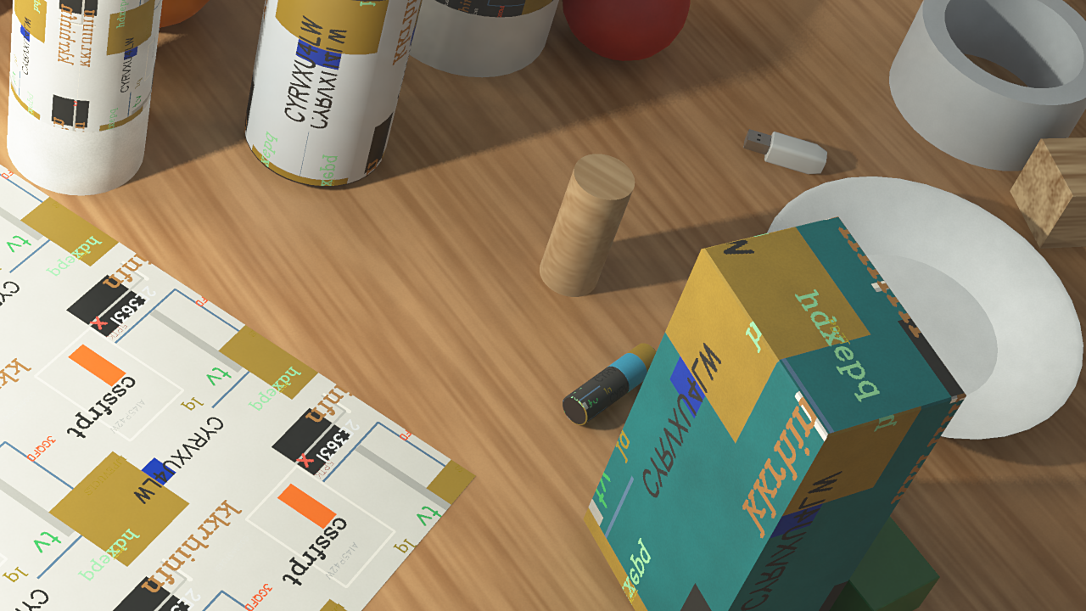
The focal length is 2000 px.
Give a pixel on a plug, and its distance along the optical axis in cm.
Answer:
(787, 151), 98.5 cm

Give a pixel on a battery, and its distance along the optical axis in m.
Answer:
(608, 384), 0.858 m

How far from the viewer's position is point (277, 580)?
2.537 ft

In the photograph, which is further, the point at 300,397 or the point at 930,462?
the point at 930,462

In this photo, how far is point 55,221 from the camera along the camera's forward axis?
0.863 m

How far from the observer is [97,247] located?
2.819 feet

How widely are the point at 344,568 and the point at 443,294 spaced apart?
0.153m

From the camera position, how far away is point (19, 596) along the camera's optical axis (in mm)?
743

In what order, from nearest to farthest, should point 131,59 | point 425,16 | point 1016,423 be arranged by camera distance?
point 131,59 < point 1016,423 < point 425,16

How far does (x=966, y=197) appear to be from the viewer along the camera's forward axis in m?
1.011

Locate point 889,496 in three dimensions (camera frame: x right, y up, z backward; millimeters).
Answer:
(126, -69, -724)

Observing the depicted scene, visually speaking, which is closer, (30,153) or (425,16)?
(30,153)

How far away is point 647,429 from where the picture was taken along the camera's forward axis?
761 mm

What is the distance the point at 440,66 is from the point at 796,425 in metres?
0.372

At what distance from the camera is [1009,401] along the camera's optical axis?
35.78 inches

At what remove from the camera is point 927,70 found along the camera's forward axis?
3.330 feet

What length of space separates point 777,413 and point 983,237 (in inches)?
12.88

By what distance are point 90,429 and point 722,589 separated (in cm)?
26.1

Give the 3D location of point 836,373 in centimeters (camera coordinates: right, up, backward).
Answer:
(9.9, -2.3, -67.5)
